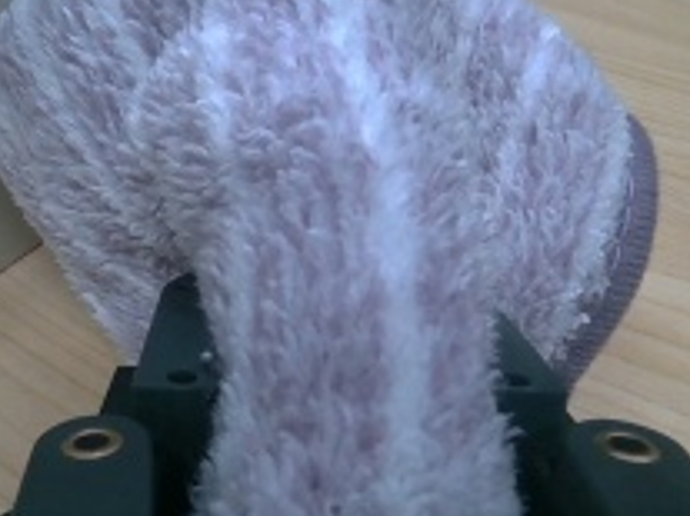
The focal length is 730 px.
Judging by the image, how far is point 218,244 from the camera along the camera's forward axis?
0.082 meters

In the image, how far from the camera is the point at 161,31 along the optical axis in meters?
0.092

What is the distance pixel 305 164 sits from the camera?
0.080m

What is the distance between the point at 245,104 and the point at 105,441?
1.60 inches

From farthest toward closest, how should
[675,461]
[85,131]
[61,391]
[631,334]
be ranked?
[631,334]
[61,391]
[85,131]
[675,461]

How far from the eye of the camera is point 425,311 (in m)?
0.075

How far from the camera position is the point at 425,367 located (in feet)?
0.240

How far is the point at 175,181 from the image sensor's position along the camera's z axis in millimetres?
87

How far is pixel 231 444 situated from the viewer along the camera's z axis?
7.2 centimetres

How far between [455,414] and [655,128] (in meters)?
0.189

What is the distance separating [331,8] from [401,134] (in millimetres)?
19

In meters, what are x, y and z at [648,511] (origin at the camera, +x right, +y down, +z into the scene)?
(0.026, 0.022, 0.064)

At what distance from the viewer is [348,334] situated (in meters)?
0.073

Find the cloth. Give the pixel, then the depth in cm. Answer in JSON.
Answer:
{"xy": [338, 321], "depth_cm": 7.4}

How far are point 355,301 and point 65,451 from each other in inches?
1.27

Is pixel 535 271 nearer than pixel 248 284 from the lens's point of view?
No

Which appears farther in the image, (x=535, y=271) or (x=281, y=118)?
(x=535, y=271)

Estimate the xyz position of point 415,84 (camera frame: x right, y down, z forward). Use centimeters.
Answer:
(0.8, -2.0, 8.6)
